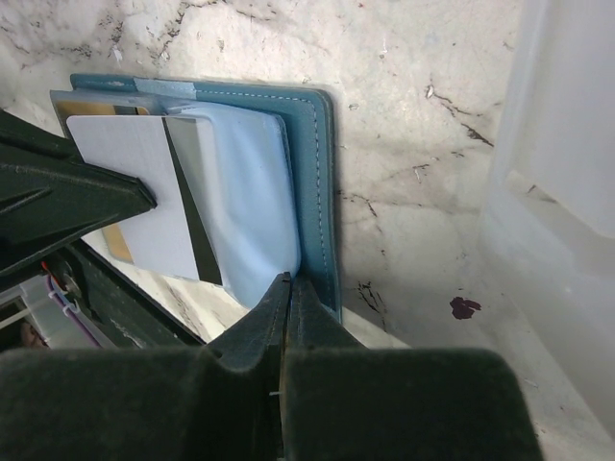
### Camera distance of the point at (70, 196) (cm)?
It's 14.8 cm away.

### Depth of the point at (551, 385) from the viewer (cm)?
10.7 cm.

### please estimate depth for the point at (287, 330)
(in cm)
9.0 cm from the camera.

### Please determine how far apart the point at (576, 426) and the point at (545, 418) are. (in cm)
Just about 0.8 cm.

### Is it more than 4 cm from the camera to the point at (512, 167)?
Yes.

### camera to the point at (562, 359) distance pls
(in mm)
Close to 101 mm.

